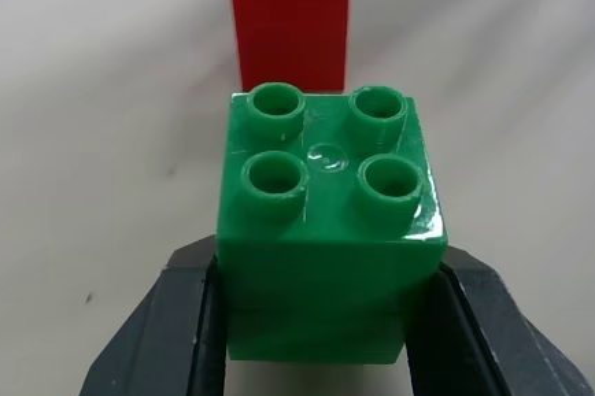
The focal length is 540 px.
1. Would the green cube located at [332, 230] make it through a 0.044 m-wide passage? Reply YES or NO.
YES
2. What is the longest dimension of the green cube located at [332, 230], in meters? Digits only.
0.047
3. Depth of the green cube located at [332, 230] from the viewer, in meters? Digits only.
0.077
